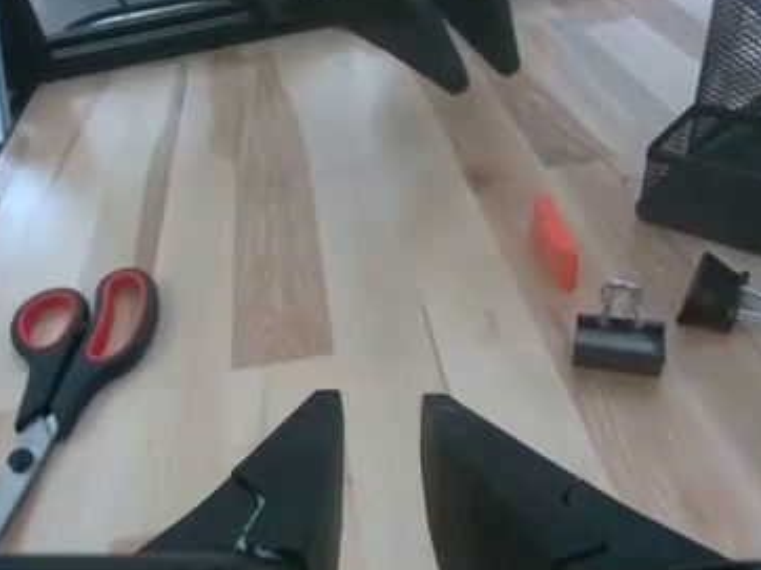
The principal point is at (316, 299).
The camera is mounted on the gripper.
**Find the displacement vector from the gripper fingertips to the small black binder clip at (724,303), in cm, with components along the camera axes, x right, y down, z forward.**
15.3, -1.7, 16.2

